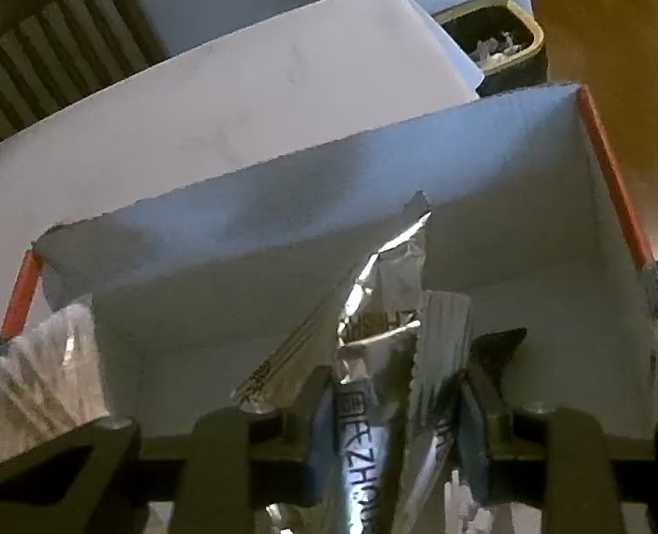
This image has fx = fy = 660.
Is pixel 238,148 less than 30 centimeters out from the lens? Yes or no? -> No
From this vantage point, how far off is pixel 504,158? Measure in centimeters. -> 27 centimeters
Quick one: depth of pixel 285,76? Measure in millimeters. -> 530 millimeters
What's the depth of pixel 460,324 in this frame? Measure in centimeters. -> 14 centimeters
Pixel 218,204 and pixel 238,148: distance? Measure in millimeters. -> 203 millimeters
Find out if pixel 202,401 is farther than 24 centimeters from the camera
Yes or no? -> Yes
